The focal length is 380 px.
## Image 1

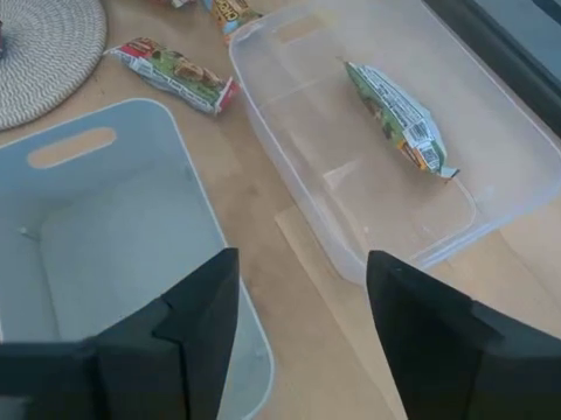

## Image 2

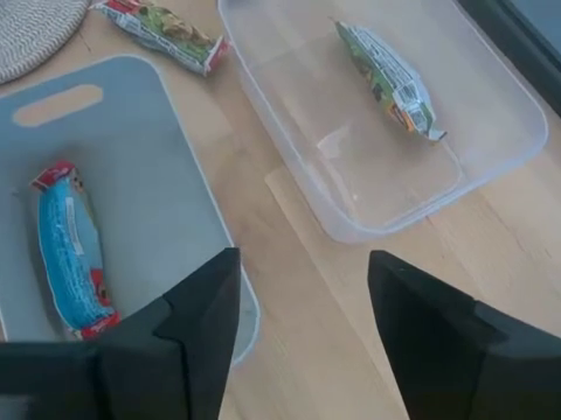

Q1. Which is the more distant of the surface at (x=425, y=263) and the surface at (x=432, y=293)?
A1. Between the surface at (x=425, y=263) and the surface at (x=432, y=293), the one lying at greater depth is the surface at (x=425, y=263).

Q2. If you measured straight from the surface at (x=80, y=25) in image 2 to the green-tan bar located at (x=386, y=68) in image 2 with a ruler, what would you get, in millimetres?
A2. The direct distance between the surface at (x=80, y=25) in image 2 and the green-tan bar located at (x=386, y=68) in image 2 works out to 271 mm.

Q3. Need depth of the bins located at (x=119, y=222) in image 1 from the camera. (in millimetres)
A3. The z-distance from the camera to the bins located at (x=119, y=222) in image 1 is 286 mm.

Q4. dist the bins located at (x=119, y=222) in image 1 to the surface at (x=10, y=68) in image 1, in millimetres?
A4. The bins located at (x=119, y=222) in image 1 and the surface at (x=10, y=68) in image 1 sit about 193 mm from each other.

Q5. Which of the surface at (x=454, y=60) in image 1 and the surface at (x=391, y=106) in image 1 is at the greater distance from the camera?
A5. For the surface at (x=454, y=60) in image 1 versus the surface at (x=391, y=106) in image 1, the deeper object is the surface at (x=454, y=60) in image 1.

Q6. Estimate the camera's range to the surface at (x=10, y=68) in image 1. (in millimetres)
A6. The distance between the camera and the surface at (x=10, y=68) in image 1 comes out to 337 mm.

